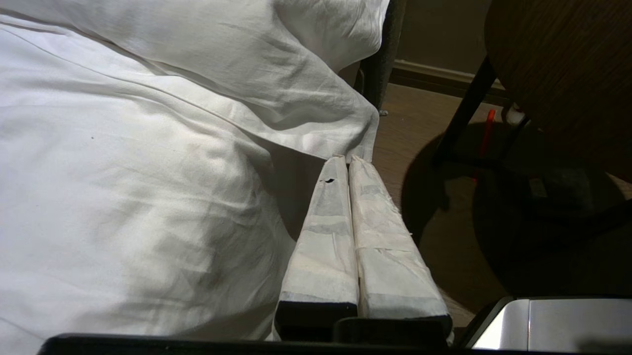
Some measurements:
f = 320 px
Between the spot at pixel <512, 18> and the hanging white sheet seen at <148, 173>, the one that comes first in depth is the hanging white sheet seen at <148, 173>.
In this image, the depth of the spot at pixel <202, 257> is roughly 18.2cm.
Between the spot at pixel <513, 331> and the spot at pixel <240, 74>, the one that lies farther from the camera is the spot at pixel <513, 331>.
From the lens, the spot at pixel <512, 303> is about 42.5cm away.
